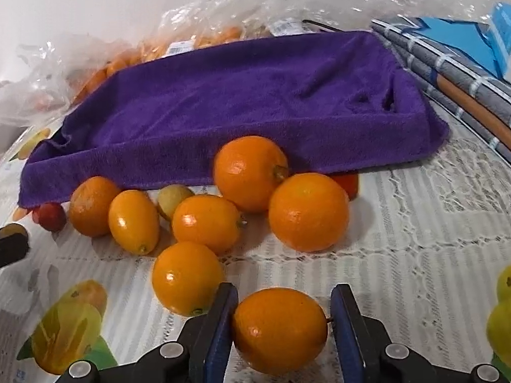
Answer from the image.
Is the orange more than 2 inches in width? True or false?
false

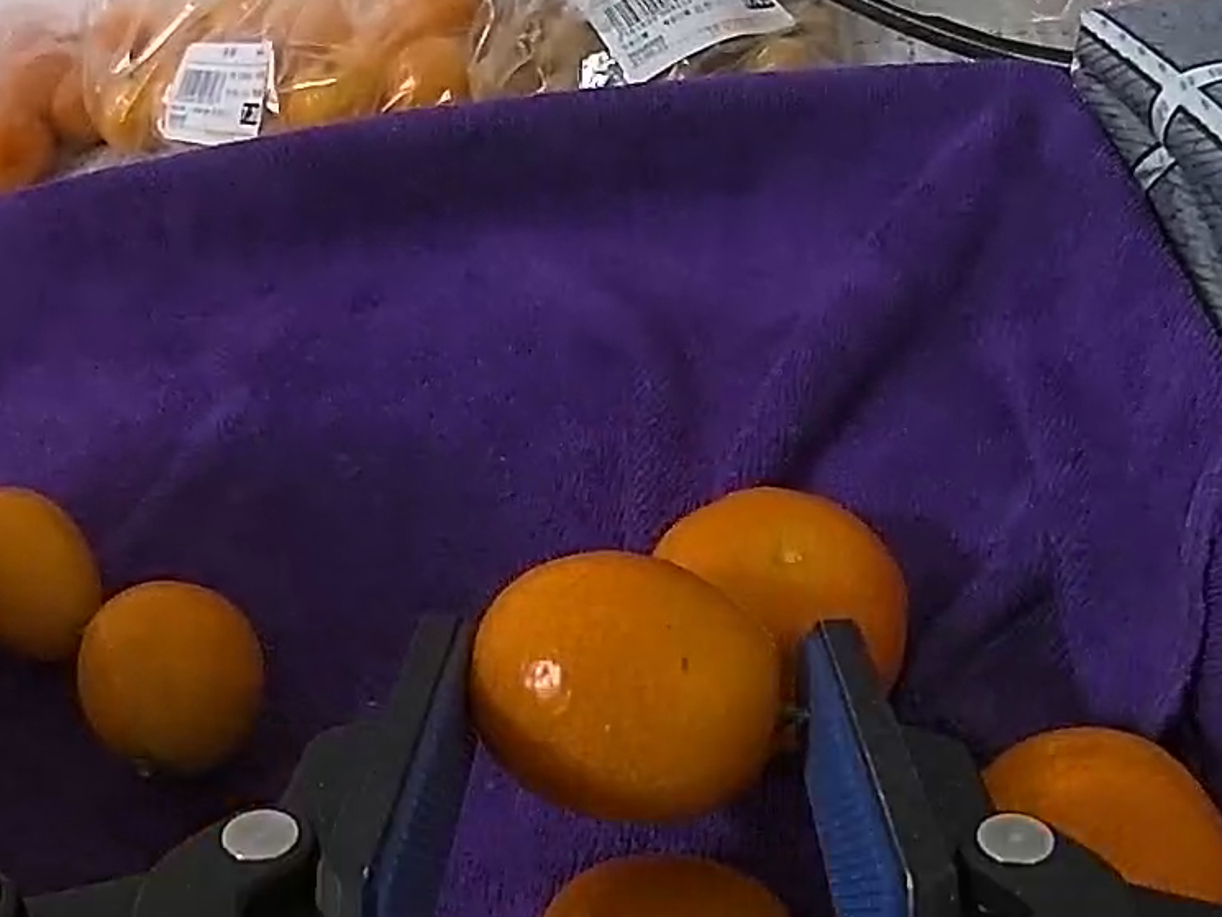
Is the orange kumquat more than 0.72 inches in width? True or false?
true

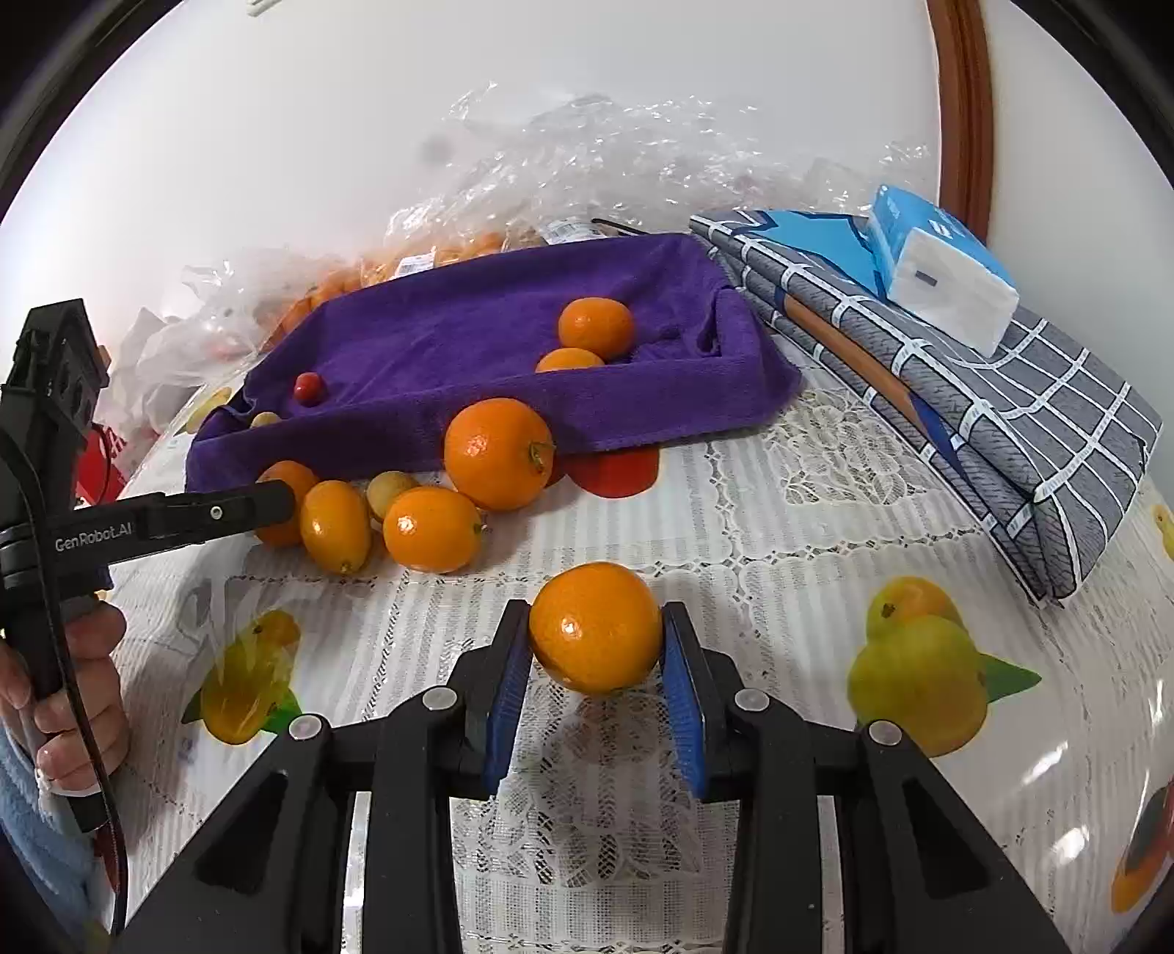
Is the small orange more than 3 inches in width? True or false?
false

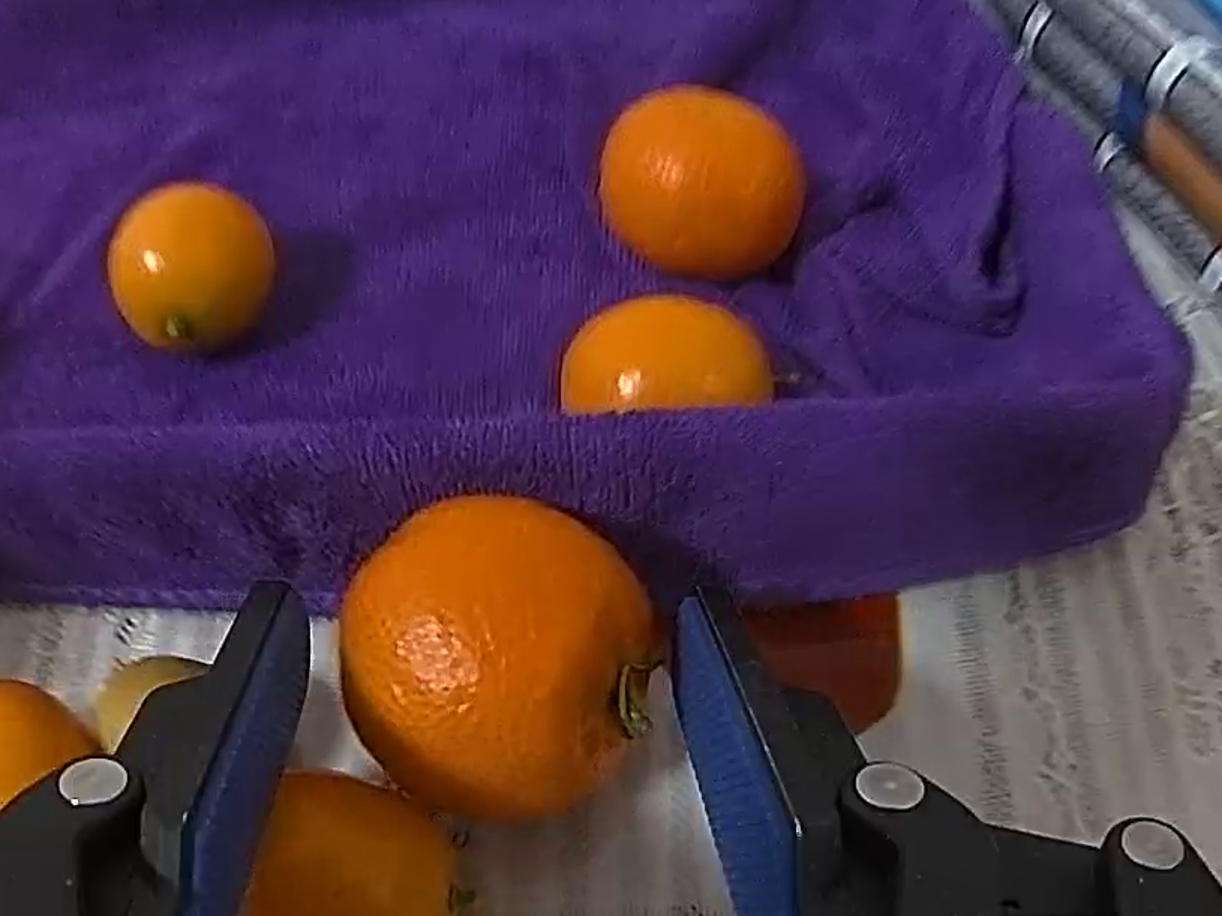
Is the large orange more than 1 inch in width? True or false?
true

